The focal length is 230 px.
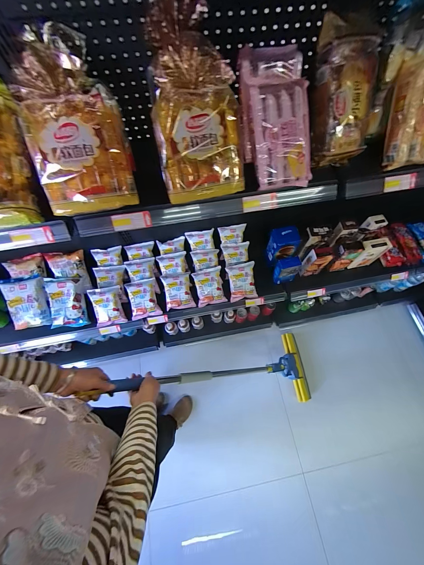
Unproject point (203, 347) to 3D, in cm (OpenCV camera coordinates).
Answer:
(-4.8, 40.6, 139.9)

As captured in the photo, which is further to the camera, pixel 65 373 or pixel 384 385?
pixel 384 385

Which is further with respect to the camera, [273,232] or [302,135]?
[273,232]

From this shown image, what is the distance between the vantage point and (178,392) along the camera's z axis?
1313 mm

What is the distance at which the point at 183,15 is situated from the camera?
0.446 metres

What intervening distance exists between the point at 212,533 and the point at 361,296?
1.794 metres

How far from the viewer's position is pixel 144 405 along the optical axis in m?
0.513

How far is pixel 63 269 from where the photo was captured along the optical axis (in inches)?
40.51

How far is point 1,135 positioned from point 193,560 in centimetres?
226.6

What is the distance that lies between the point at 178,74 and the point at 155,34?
0.089m

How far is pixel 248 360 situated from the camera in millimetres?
1355

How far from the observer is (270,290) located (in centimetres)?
108.7

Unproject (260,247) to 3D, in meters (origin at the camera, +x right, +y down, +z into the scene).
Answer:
(0.235, -0.162, 1.095)

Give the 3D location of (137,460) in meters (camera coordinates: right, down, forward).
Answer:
(-0.123, 0.296, 0.374)

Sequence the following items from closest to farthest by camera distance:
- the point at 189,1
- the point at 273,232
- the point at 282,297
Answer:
the point at 189,1
the point at 273,232
the point at 282,297

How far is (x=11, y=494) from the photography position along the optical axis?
0.610 ft

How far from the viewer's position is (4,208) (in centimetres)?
49.5

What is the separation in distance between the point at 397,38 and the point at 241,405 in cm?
149.0

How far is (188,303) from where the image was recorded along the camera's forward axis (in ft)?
3.446

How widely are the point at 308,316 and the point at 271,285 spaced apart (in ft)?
1.459

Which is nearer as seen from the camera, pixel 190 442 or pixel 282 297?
pixel 282 297

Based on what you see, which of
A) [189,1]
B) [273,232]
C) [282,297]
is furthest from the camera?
[282,297]

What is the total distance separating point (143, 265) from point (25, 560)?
3.122ft
